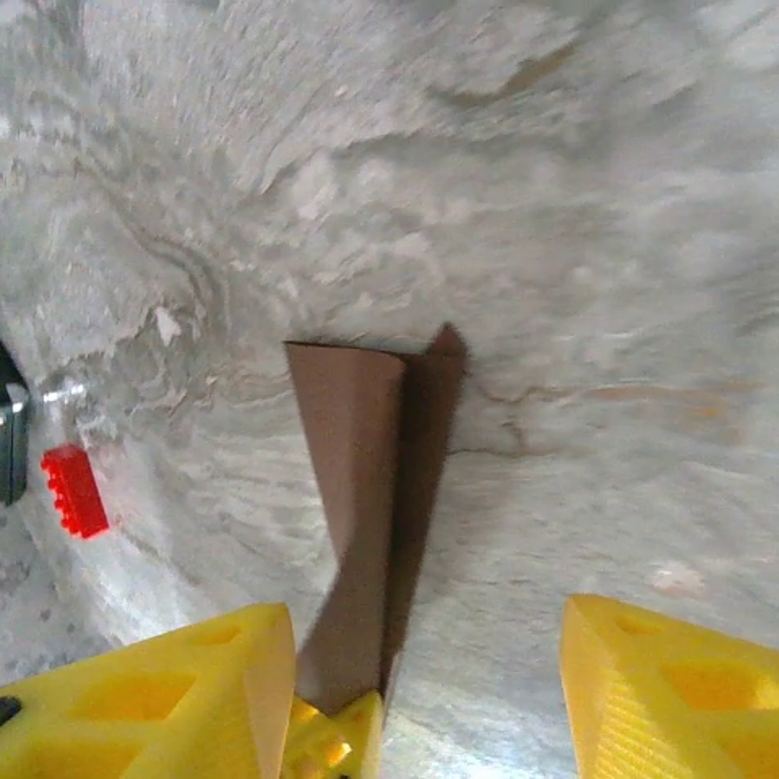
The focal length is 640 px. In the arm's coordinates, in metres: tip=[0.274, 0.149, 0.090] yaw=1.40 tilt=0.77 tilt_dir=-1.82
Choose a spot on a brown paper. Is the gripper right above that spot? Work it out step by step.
Brown paper: at (377, 409)
Spot straight below the gripper: (657, 449)
Gap right in the image ≈ -0.086 m
Gap up in the image ≈ -0.012 m, after correcting for the viewing angle (in raw pixels, the point is above the landing spot)
Image right, in the arm's axes = (cos(yaw), sin(yaw)) = (cos(1.40), sin(1.40)) = (0.170, 0.985)
Image up, in the arm's axes = (-sin(yaw), cos(yaw)) = (-0.985, 0.170)
Move = gap right × image right + gap up × image up = -0.086 × (0.170, 0.985) + (-0.012) × (-0.985, 0.170) = (-0.003, -0.087) m
New position = tip + move = (0.274, 0.149) + (-0.003, -0.087) = (0.271, 0.062) m
Length of the move = √((-0.003)² + (-0.087)²) = 0.087 m
Lined up (within 0.02 m)? 0.087 ≥ 0.02, so no
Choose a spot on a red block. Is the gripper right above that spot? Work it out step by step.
Red block: at (67, 463)
Spot straight below the gripper: (657, 449)
Gap right in the image ≈ -0.398 m
Gap up in the image ≈ -0.140 m
Image right, in the arm's axes = (cos(yaw), sin(yaw)) = (cos(1.40), sin(1.40)) = (0.170, 0.985)
Image up, in the arm's axes = (-sin(yaw), cos(yaw)) = (-0.985, 0.170)
Move = gap right × image right + gap up × image up = -0.398 × (0.170, 0.985) + (-0.140) × (-0.985, 0.170) = (0.070, -0.416) m
New position = tip + move = (0.274, 0.149) + (0.070, -0.416) = (0.344, -0.267) m
Length of the move = √(0.070² + (-0.416)²) = 0.422 m
Lined up (within 0.02 m)? 0.422 ≥ 0.02, so no
